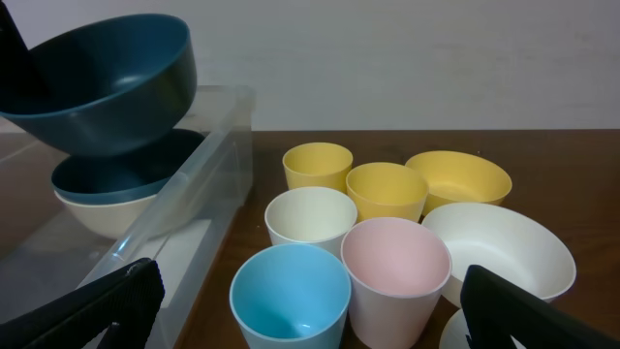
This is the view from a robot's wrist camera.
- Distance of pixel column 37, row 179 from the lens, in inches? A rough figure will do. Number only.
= 15
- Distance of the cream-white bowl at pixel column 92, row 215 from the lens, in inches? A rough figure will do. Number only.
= 12
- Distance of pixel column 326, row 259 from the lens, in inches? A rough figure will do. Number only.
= 9
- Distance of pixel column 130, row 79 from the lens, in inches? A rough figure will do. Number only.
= 13
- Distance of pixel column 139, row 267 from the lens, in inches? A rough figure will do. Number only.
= 3
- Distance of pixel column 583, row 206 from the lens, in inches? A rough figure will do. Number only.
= 15
